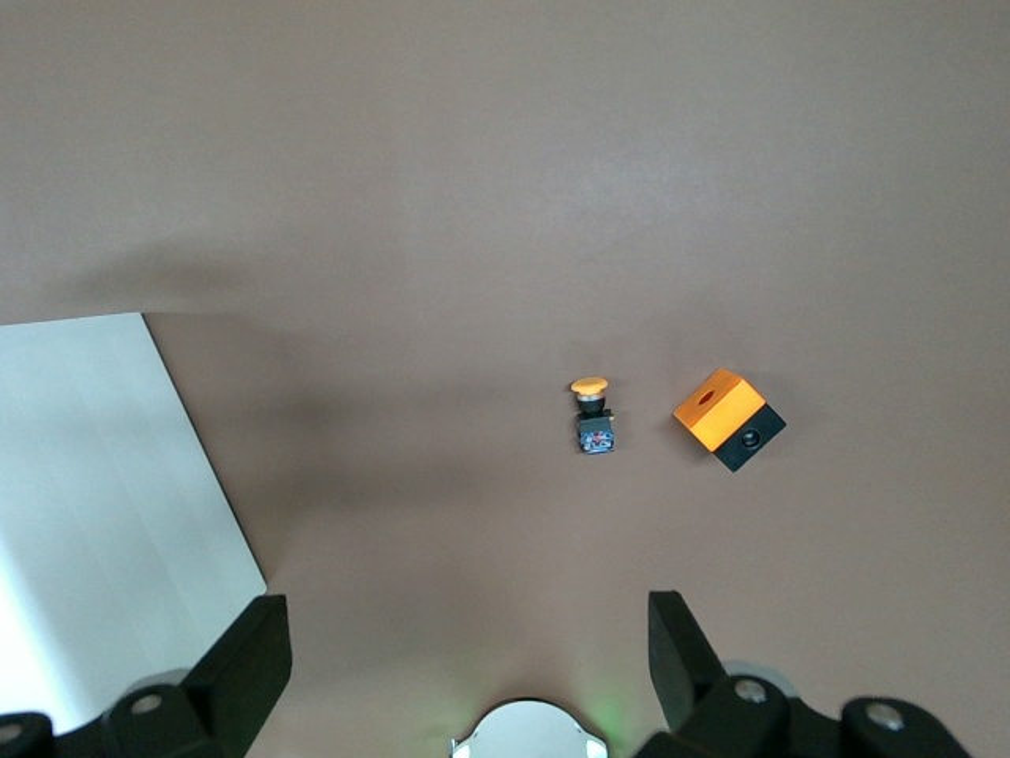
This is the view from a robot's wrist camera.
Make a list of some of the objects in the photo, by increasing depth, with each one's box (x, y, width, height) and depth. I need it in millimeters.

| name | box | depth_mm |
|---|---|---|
| white panel | [0, 314, 265, 417] | 524 |
| orange and black block | [674, 368, 112, 104] | 588 |

